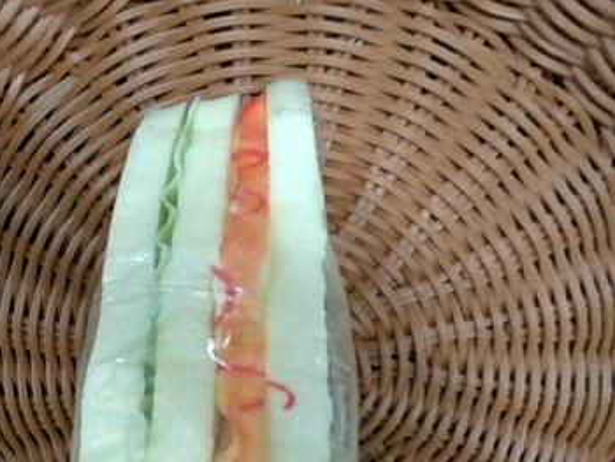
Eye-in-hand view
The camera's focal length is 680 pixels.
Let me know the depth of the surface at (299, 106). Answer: 6.8 inches or so.
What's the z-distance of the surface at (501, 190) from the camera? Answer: Maybe 8.1 inches.
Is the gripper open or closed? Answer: Can't tell, no gripper is visible
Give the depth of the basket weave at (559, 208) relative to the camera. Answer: Its depth is about 8.0 inches.
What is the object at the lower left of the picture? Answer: A sandwich
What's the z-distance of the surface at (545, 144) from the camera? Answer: It's 8.0 inches away.
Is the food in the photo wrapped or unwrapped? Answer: Wrapped in clear plastic
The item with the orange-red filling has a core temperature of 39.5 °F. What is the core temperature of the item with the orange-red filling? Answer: Its core temperature is 39.5 °F.
